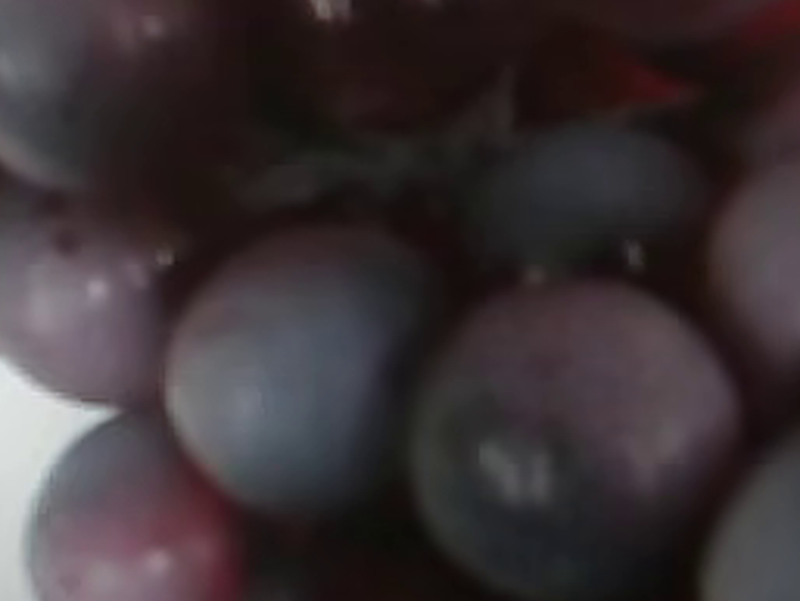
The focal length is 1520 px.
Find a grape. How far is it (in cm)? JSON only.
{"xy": [543, 418], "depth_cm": 8.0}
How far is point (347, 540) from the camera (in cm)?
9.2
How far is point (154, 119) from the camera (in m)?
0.089
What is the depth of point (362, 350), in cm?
8.8
